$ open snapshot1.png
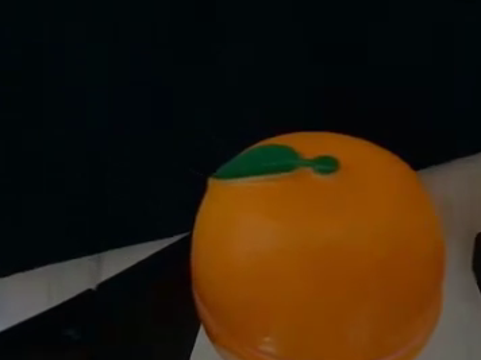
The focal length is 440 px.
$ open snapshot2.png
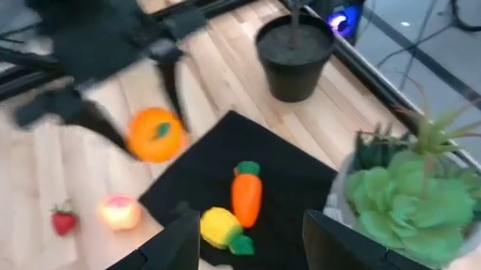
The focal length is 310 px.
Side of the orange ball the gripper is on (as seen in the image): right
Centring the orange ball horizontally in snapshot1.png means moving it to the left.
